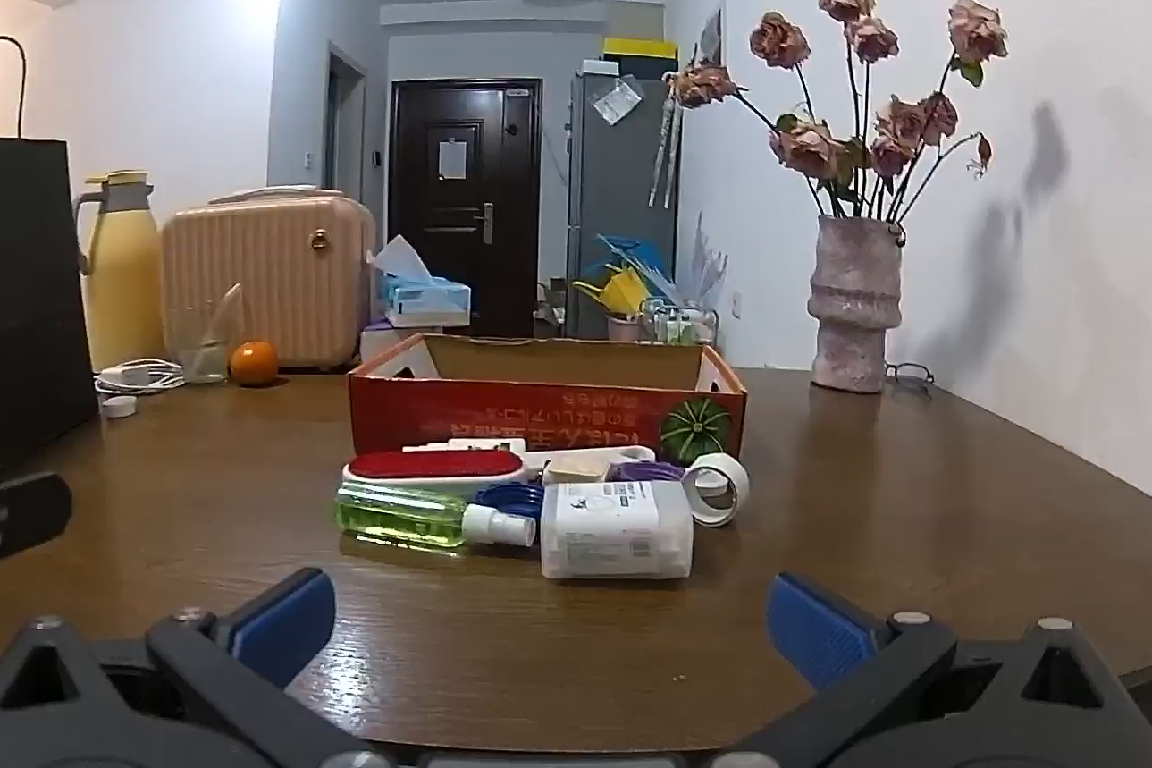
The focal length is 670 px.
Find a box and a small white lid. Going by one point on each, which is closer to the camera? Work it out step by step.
Box: pixel (553, 392), depth ≈ 51.8 cm
Small white lid: pixel (484, 525), depth ≈ 38.5 cm
Comparison: 38.5 < 51.8
Closer: small white lid
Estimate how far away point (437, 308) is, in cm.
82.8
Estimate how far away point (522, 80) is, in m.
4.604
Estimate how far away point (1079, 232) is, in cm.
57.8
